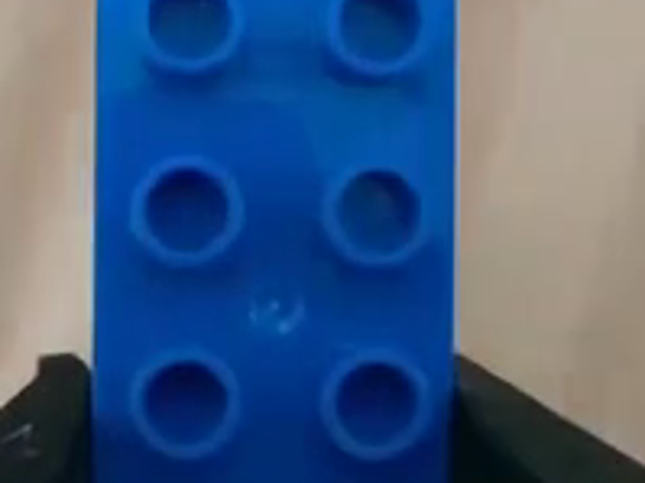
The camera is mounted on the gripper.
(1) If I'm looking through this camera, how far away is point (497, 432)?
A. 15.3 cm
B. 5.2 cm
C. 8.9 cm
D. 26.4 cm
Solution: C.
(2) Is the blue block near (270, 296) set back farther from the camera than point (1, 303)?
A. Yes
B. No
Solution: B.
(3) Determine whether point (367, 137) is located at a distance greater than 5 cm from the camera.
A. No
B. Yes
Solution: B.
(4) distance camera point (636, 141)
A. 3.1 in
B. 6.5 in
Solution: B.
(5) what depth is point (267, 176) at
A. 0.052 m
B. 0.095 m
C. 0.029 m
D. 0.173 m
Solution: B.
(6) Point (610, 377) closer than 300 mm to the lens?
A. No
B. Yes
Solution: B.
